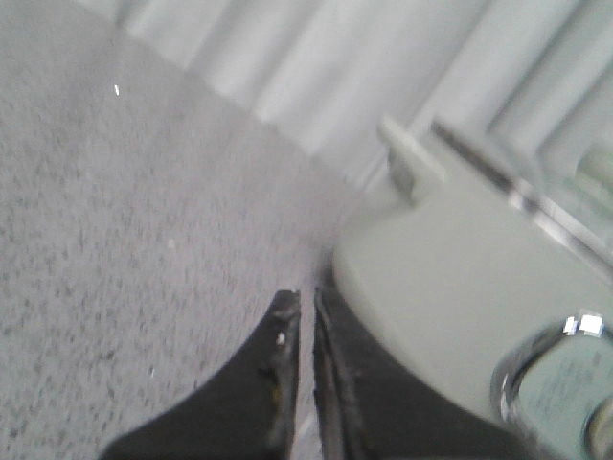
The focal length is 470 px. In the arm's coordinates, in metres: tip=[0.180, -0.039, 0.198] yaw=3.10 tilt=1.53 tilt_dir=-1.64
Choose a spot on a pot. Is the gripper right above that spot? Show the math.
Pot: pixel (461, 287)
Where the gripper would land: below the image
Offset right in the image ≈ 0.109 m
Offset up in the image ≈ 0.129 m
Image right, in the arm's axes = (cos(yaw), sin(yaw)) = (cos(3.10), sin(3.10)) = (-0.999, 0.042)
Image up, in the arm's axes = (-sin(yaw), cos(yaw)) = (-0.042, -0.999)
Move = offset right · image right + offset up · image up = 0.109 · (-0.999, 0.042) + 0.129 · (-0.042, -0.999) = (-0.114, -0.124) m
New position = tip + move = (0.180, -0.039) + (-0.114, -0.124) = (0.066, -0.163) m
Distance to move = √((-0.114)² + (-0.124)²) = 0.168 m
Lined up (within 0.02 m)? 0.168 ≥ 0.02, so no
